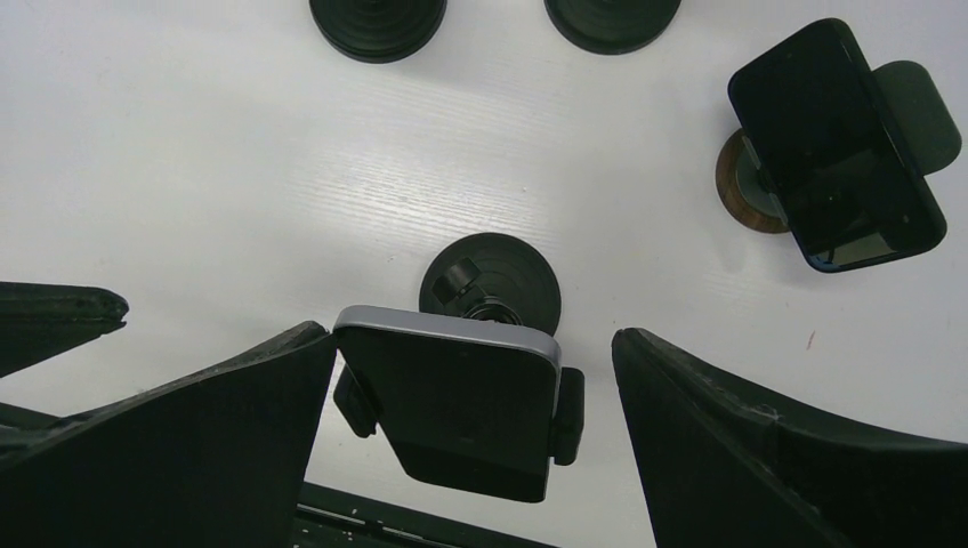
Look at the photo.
Prompt: If this photo were flipped left to right, which half would the part of the low stand at column 909, row 88 appear in, right or left?
Response: left

Prompt: Compared with the right side of the image, does the left side show less or more of the low stand at column 909, row 88?
Response: less

Prompt: To move the black phone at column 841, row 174 farther from the frame's centre, would a left or right pan of the camera help?
Response: left

Prompt: If the black phone were shoved to the left across the picture, would it head toward the edge or the middle?
Response: the middle

